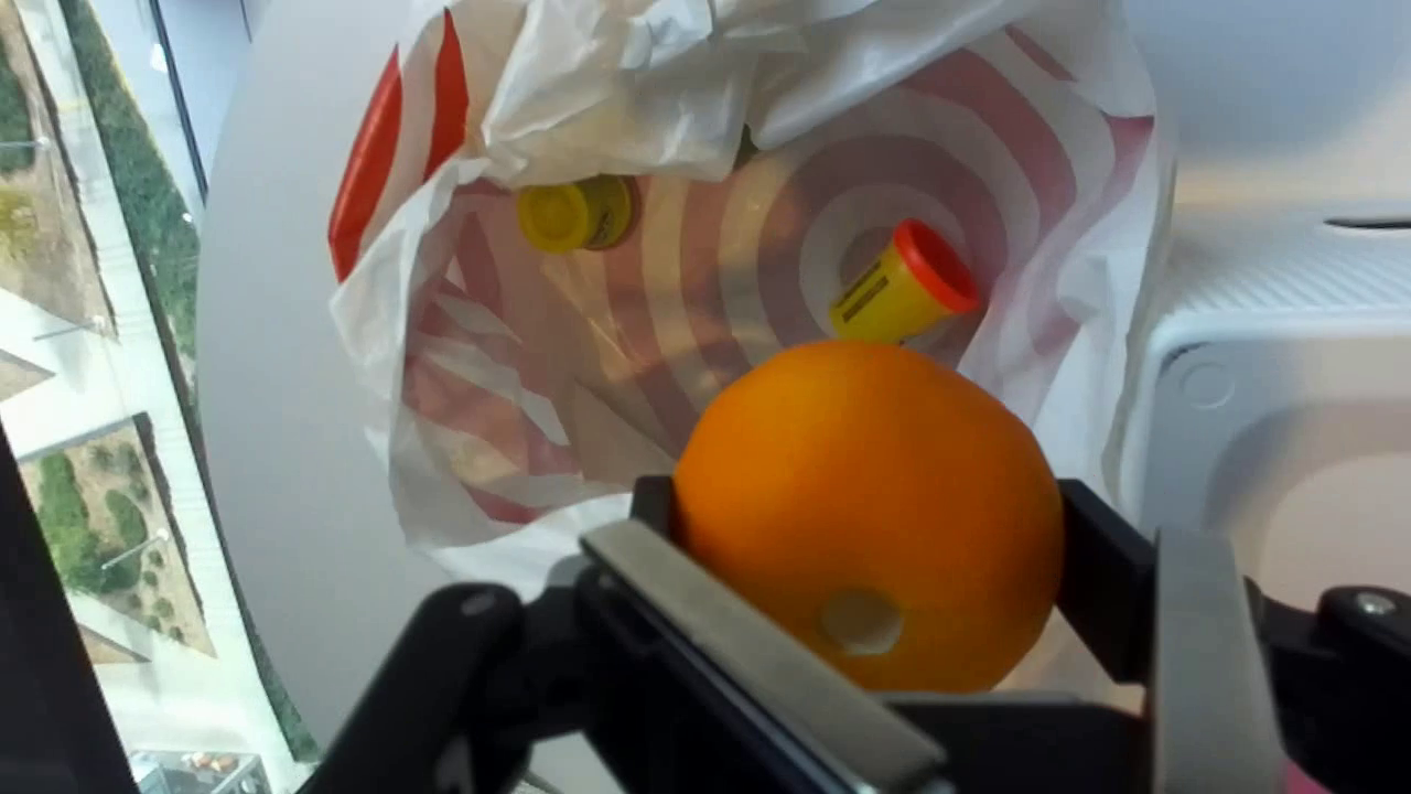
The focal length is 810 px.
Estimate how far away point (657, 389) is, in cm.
45.6
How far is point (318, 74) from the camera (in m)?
0.461
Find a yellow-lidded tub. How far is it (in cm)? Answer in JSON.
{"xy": [577, 214], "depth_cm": 39.5}
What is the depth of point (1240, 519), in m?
0.249
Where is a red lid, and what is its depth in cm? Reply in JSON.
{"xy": [941, 268], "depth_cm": 34.9}
